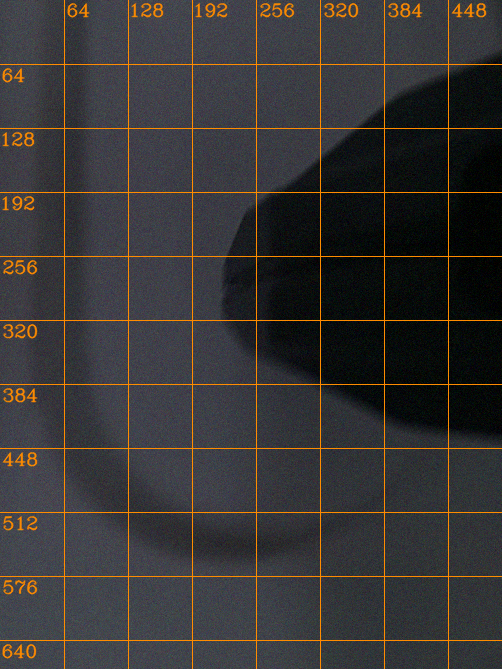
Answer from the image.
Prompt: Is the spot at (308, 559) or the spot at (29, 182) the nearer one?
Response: spot at (308, 559)

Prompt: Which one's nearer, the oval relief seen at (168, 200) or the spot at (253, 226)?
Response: spot at (253, 226)

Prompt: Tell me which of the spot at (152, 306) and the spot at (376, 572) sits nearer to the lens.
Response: spot at (376, 572)

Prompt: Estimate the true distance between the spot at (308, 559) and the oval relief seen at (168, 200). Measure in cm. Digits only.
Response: 6.2

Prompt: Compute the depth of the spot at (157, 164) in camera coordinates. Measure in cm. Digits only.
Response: 12.0

